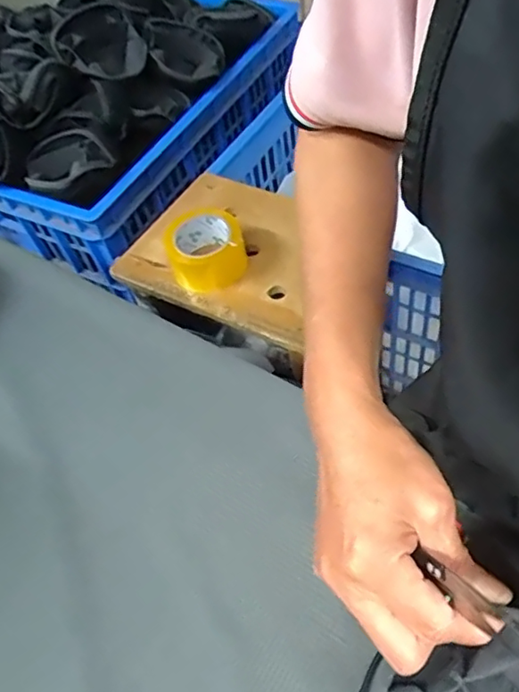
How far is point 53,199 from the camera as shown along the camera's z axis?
45.52 inches

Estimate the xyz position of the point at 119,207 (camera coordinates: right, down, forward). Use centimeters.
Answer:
(-26.0, -26.1, 114.5)

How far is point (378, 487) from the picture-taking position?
242mm

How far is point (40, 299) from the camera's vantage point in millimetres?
560

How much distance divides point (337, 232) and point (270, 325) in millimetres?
453

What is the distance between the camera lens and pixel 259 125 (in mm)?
1173

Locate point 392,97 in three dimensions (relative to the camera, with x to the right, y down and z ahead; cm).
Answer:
(6.9, -12.7, 29.8)

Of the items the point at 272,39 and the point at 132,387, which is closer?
the point at 132,387

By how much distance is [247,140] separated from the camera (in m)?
1.15

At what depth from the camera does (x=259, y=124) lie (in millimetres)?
1174

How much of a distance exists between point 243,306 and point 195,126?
607 mm

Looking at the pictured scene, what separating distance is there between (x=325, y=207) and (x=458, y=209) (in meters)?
0.13

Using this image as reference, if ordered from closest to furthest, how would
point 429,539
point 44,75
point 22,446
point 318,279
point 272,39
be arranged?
point 429,539 → point 318,279 → point 22,446 → point 44,75 → point 272,39

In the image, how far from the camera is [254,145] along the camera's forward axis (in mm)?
1173

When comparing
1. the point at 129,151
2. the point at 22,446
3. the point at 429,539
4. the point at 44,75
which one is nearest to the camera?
the point at 429,539

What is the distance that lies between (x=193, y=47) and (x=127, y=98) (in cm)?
19.0

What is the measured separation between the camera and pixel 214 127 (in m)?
1.31

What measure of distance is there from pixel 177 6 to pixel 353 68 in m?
1.27

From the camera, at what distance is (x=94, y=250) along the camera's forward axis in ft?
3.96

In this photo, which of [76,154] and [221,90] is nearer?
[76,154]

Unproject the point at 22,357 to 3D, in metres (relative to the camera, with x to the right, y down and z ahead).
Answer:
(-0.197, 0.010, 0.516)

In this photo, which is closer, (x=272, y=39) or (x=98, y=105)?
(x=98, y=105)

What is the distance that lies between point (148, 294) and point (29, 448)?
0.46 metres
